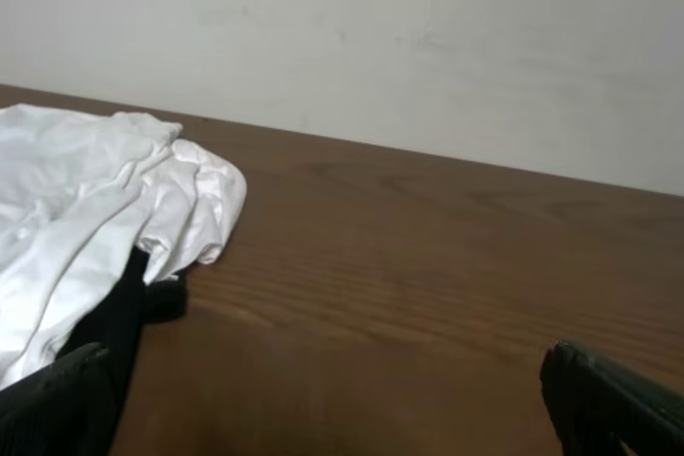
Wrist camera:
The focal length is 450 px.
If this image were projected onto a see-through screen, is the black garment at (128, 309) on the right or left for viewers behind the screen?
Right.
For the quickest grab of the black garment at (128, 309), should the gripper parked at the left or right edge of the picture be used?
Left.
